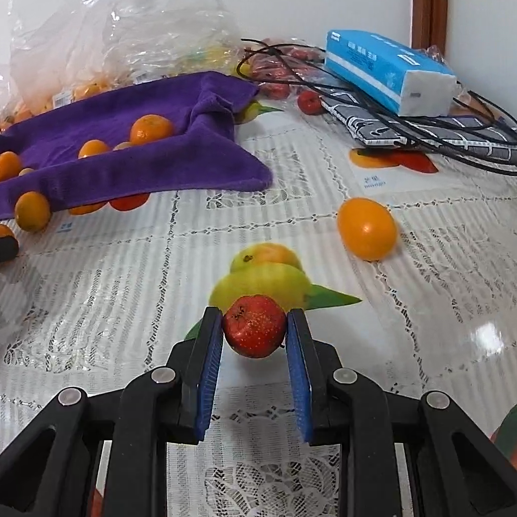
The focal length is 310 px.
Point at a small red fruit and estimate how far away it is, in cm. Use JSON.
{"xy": [254, 326], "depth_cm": 10.6}
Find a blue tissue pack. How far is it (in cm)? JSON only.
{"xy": [383, 68], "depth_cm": 26.2}
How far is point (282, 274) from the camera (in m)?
0.169
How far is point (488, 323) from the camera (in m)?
0.127
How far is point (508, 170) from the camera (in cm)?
22.6
